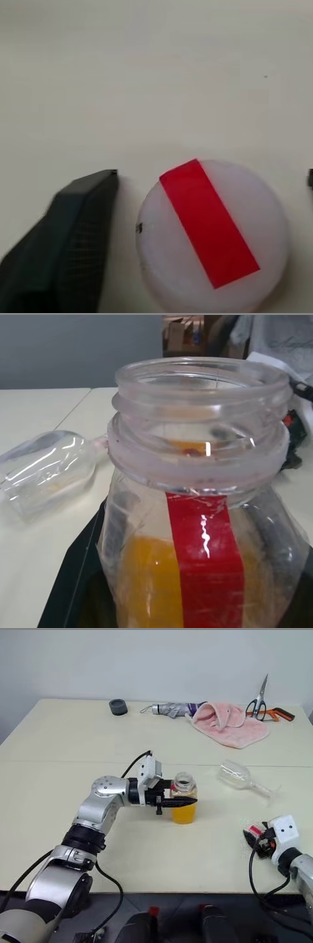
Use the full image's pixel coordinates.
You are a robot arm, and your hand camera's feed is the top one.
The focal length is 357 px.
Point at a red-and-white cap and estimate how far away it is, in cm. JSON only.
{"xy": [213, 242], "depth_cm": 8.2}
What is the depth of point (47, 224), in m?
0.067
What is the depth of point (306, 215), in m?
0.100
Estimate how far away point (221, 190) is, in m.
0.088
